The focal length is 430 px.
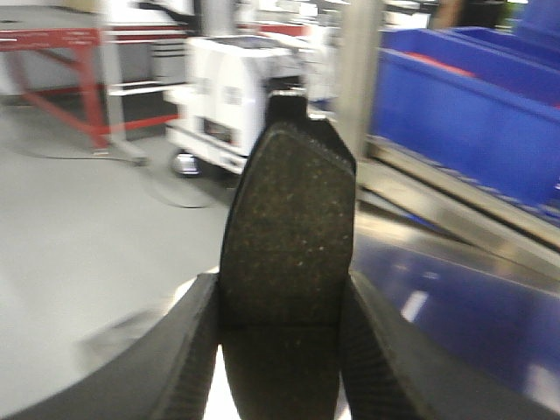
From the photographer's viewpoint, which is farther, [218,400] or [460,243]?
[460,243]

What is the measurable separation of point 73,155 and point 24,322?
5.410ft

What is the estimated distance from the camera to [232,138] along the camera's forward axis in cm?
234.3

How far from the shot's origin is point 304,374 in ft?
0.388

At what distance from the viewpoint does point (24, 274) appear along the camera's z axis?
1827 millimetres

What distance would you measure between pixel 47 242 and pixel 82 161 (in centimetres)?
99.2

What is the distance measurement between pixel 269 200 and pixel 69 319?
1743mm

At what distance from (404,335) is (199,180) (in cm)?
273.3

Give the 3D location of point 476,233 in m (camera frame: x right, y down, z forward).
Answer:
(0.312, 0.059, 0.686)

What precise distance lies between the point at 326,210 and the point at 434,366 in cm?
5.0

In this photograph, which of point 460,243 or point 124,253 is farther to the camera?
point 124,253

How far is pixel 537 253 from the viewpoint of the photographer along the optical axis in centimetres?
63.8

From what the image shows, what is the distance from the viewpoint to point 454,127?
2.604ft

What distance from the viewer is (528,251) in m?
0.644

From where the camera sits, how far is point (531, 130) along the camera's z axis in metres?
0.711

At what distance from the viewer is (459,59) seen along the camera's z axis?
90.9 centimetres

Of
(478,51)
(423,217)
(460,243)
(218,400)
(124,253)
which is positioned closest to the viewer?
(218,400)

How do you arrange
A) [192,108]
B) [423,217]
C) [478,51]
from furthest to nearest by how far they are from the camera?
[192,108] > [478,51] > [423,217]

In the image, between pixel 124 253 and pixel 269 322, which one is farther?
pixel 124 253

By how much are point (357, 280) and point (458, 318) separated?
0.452m

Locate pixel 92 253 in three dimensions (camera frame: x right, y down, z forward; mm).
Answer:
(-857, 264, 1997)

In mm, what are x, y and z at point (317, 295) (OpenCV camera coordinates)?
(10, 27, 115)

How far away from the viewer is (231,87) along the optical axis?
2.202 m
